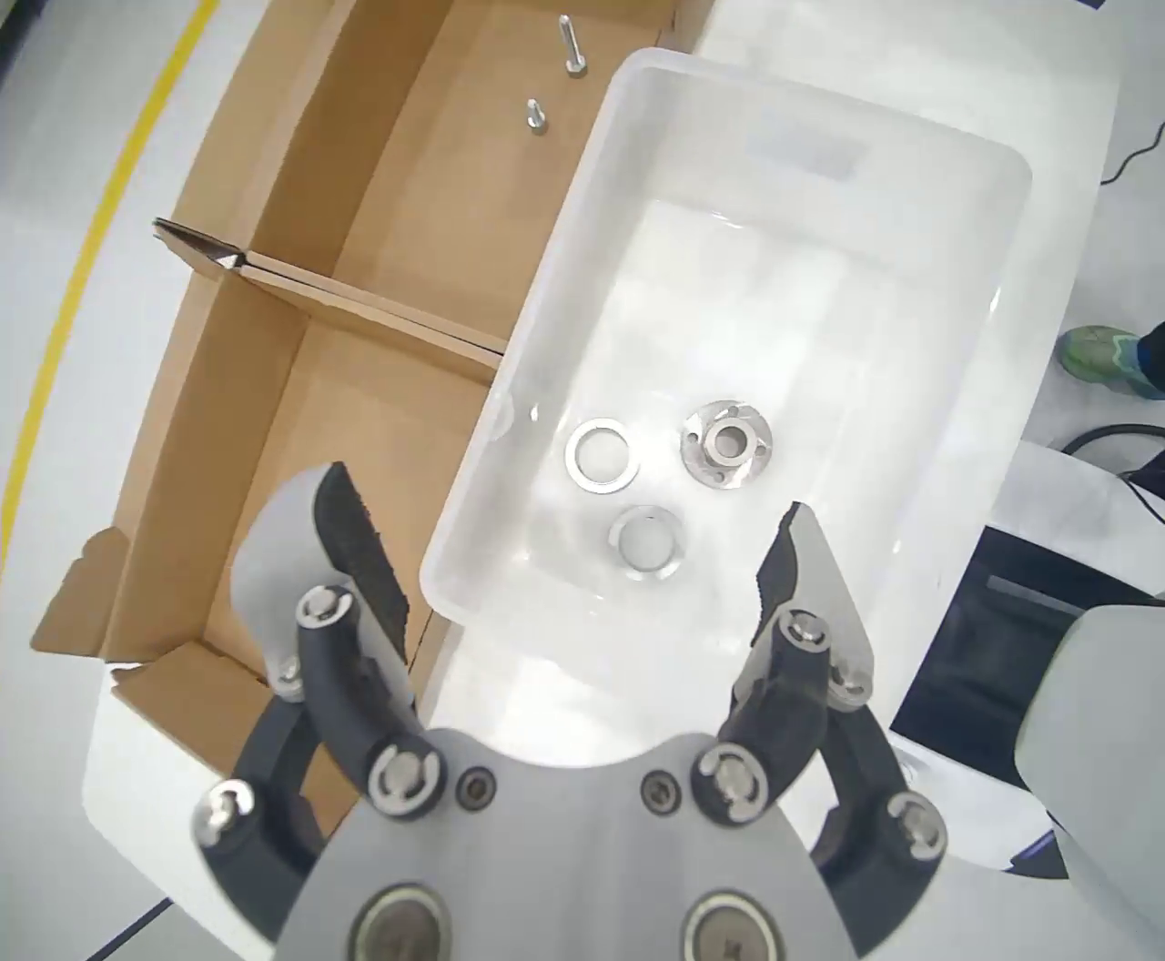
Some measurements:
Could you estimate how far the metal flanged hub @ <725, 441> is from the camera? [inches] I'd say 10.5 inches.
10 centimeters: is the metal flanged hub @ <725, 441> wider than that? no
